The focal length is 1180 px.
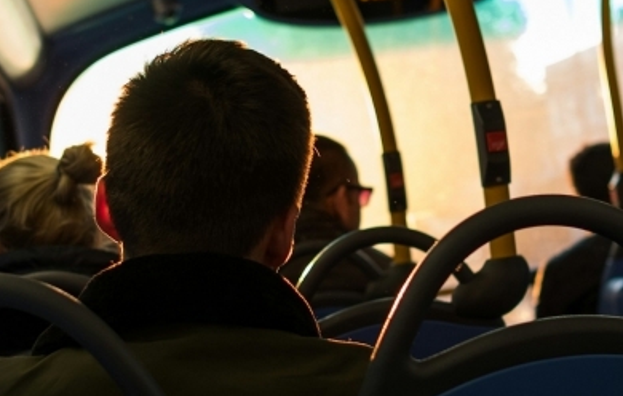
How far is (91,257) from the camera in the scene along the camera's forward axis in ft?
7.10

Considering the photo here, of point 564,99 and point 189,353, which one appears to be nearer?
point 189,353

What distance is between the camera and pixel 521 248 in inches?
234

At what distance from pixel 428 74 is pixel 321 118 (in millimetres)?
771

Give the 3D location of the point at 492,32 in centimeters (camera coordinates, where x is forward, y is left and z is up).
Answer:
(619, -95, 86)

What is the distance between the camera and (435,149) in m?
5.88

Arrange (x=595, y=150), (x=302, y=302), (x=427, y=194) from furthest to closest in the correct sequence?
(x=427, y=194) > (x=595, y=150) > (x=302, y=302)

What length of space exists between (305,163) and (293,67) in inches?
6.6

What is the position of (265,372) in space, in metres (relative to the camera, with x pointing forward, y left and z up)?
(1.06, 0.04, -0.16)

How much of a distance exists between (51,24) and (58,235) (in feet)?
7.52

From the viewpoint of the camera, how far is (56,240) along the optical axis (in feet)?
7.74

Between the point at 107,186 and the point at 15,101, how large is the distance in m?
3.17

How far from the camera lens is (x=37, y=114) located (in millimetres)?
4465

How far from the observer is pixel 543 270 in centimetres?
387

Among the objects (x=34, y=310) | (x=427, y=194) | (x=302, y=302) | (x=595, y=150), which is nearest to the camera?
(x=34, y=310)

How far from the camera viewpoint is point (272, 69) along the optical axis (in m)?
1.26

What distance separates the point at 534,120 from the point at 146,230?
5.16m

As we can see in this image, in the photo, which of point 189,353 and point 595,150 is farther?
point 595,150

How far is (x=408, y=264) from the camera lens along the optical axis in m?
2.60

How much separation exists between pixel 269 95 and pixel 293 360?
0.30m

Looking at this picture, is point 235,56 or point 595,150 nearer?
point 235,56

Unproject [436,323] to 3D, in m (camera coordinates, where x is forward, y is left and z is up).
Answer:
(1.98, -0.21, -0.21)

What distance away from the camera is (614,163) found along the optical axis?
4565 mm
